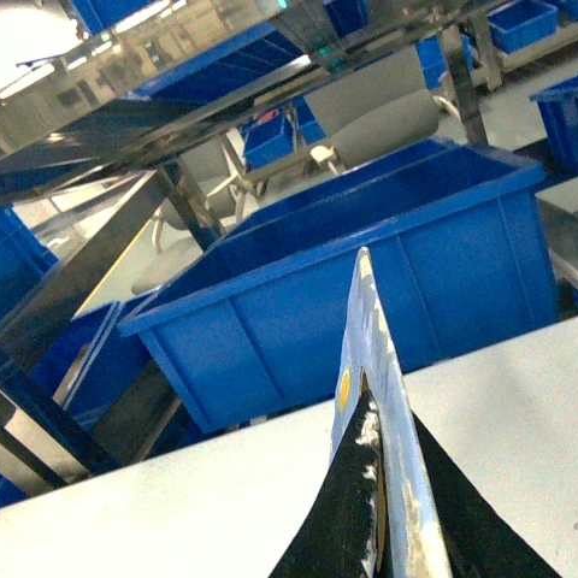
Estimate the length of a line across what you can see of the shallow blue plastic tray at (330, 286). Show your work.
Physical size ≈ 44.0 cm
Endpoints: (149, 349), (538, 215)
Size in pixels = √((538 − 149)² + (349 − 215)²) = 411 px
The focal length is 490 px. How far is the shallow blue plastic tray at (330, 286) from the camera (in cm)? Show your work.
Distance = focal length × physical size / size in pixels = 490 × 44.0 / 411 = 52.5 cm
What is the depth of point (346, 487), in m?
0.071
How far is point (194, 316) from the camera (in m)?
0.533
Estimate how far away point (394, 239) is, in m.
0.476
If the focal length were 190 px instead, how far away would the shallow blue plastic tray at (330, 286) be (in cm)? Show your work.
Distance = focal length × physical size / size in pixels = 190 × 44.0 / 411 = 20.3 cm
